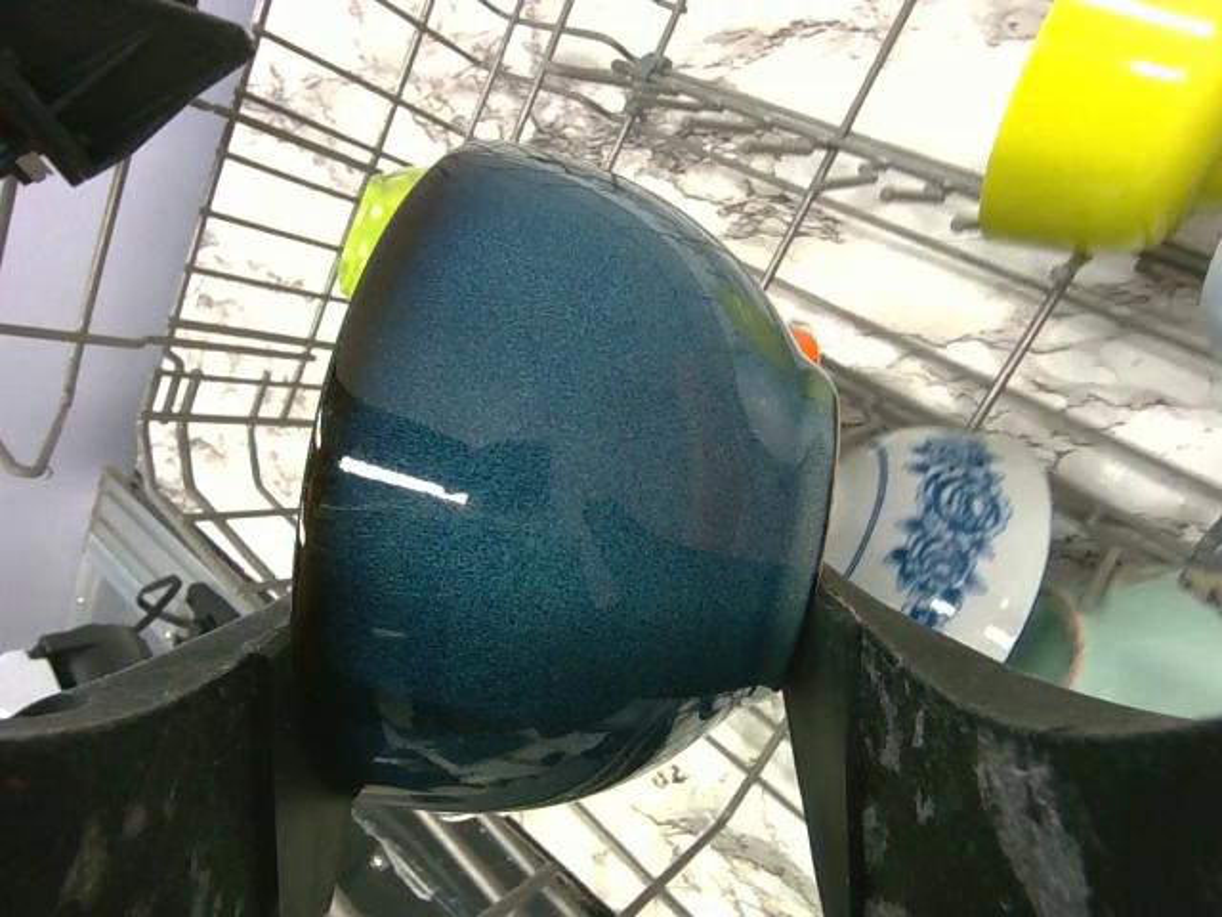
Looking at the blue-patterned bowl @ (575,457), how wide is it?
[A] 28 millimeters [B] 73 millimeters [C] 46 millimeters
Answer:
B
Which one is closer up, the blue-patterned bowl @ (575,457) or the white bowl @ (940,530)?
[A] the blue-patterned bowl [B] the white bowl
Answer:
A
